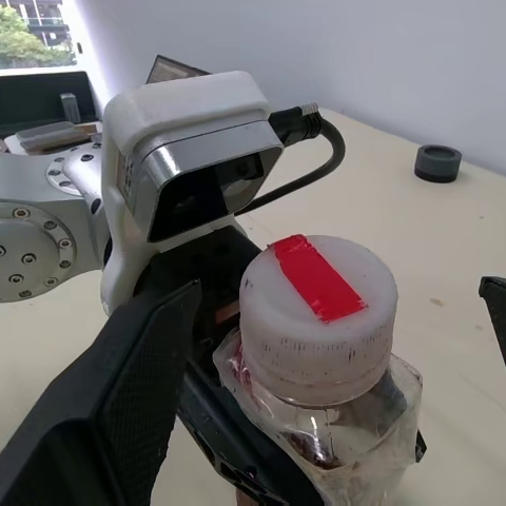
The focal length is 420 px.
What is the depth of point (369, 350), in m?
0.097
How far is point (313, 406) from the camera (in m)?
0.104
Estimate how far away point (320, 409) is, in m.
0.105
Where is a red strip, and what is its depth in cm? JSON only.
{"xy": [332, 299], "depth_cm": 10.0}
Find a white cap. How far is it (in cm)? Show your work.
Position in the image: (311, 363)
Endpoints: (240, 320), (393, 320)
Size in pixels = 393 - 240 = 153 px
Physical size ≈ 3.8 cm
Distance = focal length · physical size / size in pixels = 420 · 3.8 / 153 = 10.4 cm
